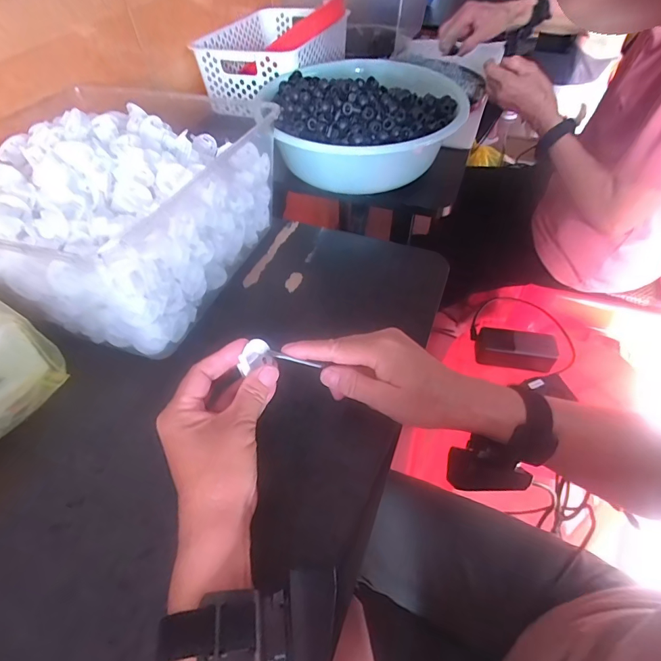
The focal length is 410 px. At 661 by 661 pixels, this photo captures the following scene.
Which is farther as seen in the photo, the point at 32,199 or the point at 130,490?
the point at 32,199

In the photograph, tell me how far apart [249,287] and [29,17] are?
0.41 meters

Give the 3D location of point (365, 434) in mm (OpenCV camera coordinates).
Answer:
(30, 90, 355)

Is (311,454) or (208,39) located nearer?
(311,454)

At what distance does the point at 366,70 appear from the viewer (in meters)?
0.70

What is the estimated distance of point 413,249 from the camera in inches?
20.59

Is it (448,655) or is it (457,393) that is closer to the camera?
(457,393)

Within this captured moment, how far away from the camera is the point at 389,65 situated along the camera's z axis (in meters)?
0.68

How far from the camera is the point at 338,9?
78.7cm

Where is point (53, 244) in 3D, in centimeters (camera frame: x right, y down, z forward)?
(-25.4, -7.9, 37.7)

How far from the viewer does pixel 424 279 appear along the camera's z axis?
19.79 inches

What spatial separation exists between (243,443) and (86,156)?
33.9 cm

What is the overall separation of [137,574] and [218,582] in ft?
0.31

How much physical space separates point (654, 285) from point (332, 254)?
69.4 centimetres

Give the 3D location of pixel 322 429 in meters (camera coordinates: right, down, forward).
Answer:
(-0.007, 0.087, 0.359)

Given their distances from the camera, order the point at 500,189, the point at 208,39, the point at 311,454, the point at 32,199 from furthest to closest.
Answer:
the point at 500,189
the point at 208,39
the point at 32,199
the point at 311,454

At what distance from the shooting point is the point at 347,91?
1.775ft

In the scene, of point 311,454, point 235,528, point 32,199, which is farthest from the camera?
point 32,199

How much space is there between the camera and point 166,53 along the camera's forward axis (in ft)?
2.25

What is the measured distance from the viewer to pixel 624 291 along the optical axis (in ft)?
2.63

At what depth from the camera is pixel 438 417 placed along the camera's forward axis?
0.31m

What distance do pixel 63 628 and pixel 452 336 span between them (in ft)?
4.16

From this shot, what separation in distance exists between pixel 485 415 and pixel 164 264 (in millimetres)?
297
